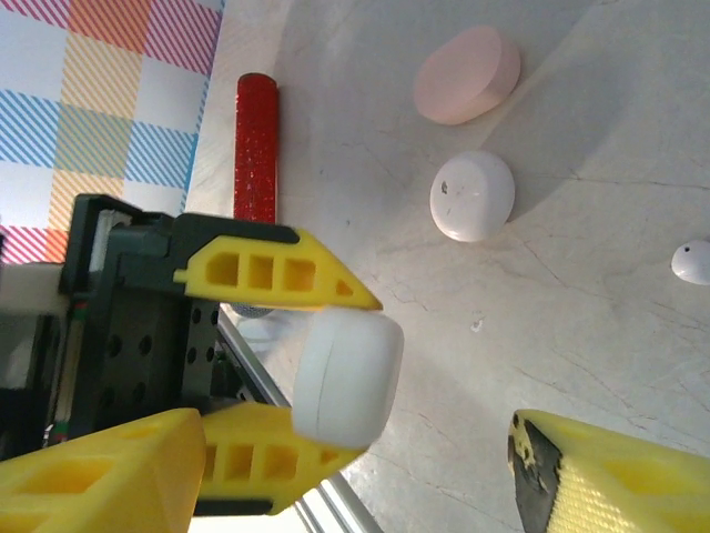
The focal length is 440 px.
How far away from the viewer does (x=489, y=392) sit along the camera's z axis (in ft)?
0.778

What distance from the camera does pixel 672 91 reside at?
0.583 feet

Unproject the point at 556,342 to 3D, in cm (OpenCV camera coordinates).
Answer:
(10.0, 3.6, 21.1)

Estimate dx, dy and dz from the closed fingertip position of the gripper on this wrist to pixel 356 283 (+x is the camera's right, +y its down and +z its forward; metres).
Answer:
(0.001, -0.030, 0.050)

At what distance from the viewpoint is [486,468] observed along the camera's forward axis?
0.777ft

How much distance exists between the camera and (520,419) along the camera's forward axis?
8.6 centimetres

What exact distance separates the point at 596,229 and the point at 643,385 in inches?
2.76

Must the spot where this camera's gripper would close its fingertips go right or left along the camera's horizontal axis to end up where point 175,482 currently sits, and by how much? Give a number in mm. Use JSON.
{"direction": "left", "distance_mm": 34}

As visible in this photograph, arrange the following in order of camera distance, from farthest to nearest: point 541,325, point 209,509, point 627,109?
1. point 541,325
2. point 627,109
3. point 209,509

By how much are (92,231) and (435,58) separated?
200 mm

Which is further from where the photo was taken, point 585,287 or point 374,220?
point 374,220

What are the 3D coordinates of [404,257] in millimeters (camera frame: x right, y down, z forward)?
(37, -7, 293)

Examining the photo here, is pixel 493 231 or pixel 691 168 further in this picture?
pixel 493 231

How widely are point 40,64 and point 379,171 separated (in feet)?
1.607

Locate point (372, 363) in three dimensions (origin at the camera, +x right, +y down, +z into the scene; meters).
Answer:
(0.006, 0.026, 0.119)

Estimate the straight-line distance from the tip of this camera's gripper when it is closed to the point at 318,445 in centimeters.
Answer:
4.6

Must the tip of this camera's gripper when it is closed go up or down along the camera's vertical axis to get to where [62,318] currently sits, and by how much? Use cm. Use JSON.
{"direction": "up", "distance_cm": 1.9}

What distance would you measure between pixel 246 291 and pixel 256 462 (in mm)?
51

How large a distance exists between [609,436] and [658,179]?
15.0 cm

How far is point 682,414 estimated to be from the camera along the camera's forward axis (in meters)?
0.170

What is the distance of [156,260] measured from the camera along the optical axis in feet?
0.438

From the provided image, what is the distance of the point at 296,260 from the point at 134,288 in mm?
50

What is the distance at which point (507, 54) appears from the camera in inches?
8.55

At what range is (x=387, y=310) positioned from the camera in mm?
302

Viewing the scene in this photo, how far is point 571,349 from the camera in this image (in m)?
0.204

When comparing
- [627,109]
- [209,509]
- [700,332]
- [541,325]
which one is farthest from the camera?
[541,325]

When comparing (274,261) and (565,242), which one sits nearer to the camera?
(274,261)
